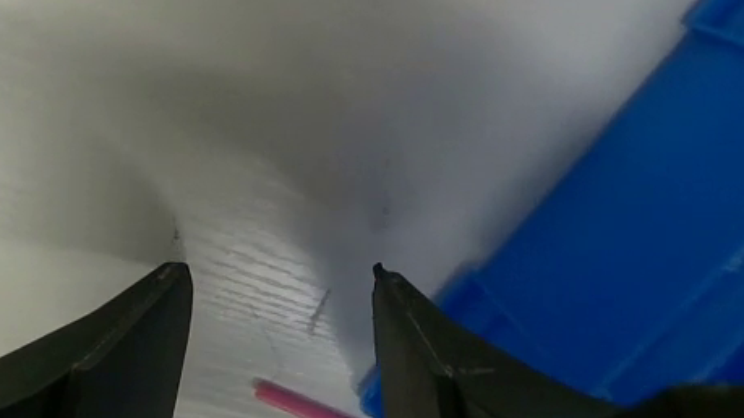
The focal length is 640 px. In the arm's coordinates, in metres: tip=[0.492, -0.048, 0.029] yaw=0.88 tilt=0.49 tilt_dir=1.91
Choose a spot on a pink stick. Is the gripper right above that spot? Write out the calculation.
Pink stick: pixel (273, 394)
Spot straight below the gripper: (266, 256)
Error right in the picture ≈ 0.002 m
Error up in the picture ≈ -0.048 m
Picture right, in the arm's axes = (cos(yaw), sin(yaw)) = (cos(0.88), sin(0.88)) = (0.637, 0.771)
Picture up, in the arm's axes = (-sin(yaw), cos(yaw)) = (-0.771, 0.637)
Move = error right * picture right + error up * picture up = 0.002 * (0.637, 0.771) + (-0.048) * (-0.771, 0.637) = (0.038, -0.029) m
New position = tip + move = (0.492, -0.048) + (0.038, -0.029) = (0.530, -0.077) m
Distance to move = sqrt(0.038^2 + (-0.029)^2) = 0.048 m
Lined up (within 0.02 m)? 0.048 >= 0.02, so no
